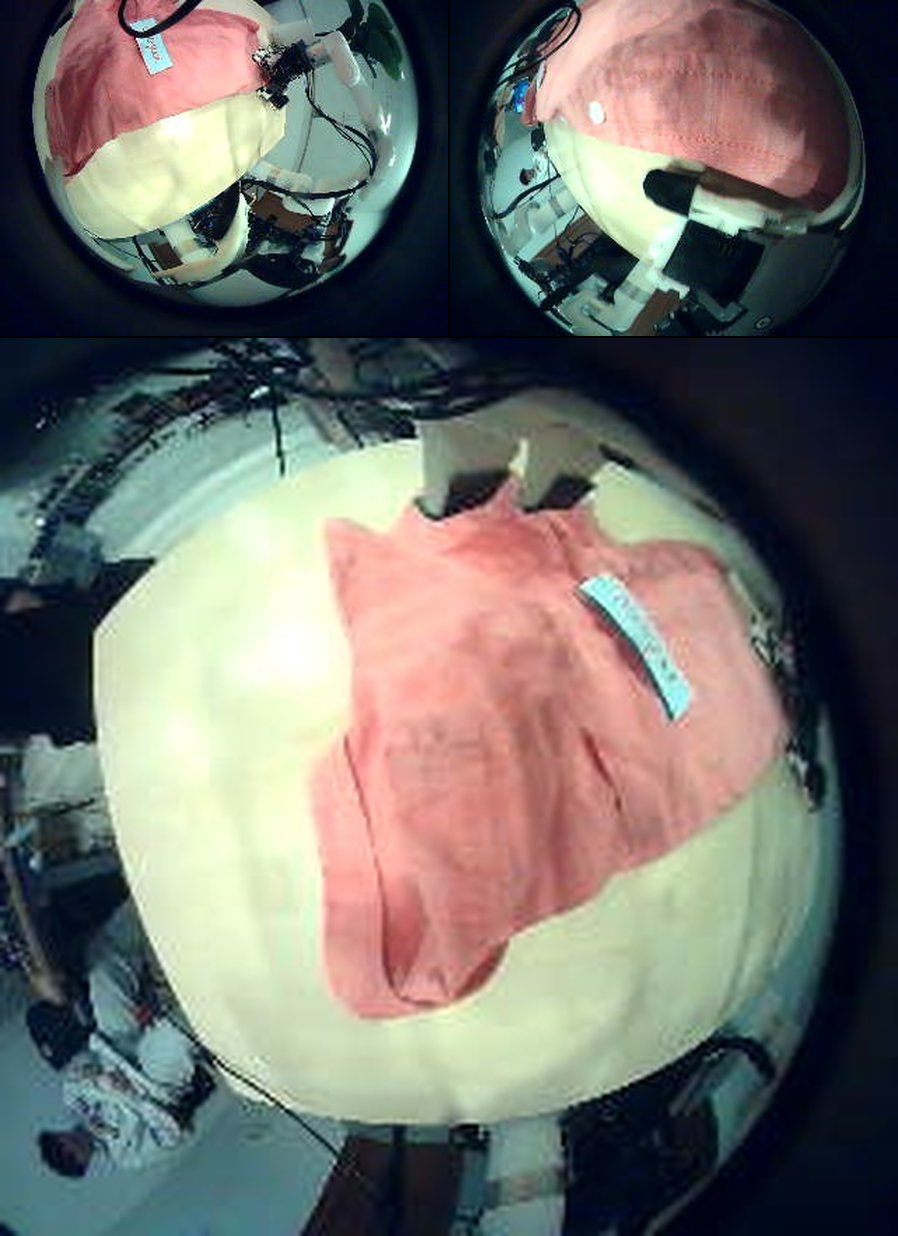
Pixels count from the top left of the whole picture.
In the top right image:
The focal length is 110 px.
Input: Give me the depth of the spot at pixel (654, 237). Report lengths in centimetres. Roughly is fine. Use a full sentence.
Output: From the lens, the spot at pixel (654, 237) is about 11 cm away.
Input: Work out which of the spot at pixel (621, 182) and the spot at pixel (583, 162) is closer to the camera. Use a full sentence.
Output: Measured from the camera, the closer of the spot at pixel (621, 182) and the spot at pixel (583, 162) is the spot at pixel (621, 182).
Input: Tell me if the spot at pixel (693, 174) is farther away than the spot at pixel (626, 203).
Output: no
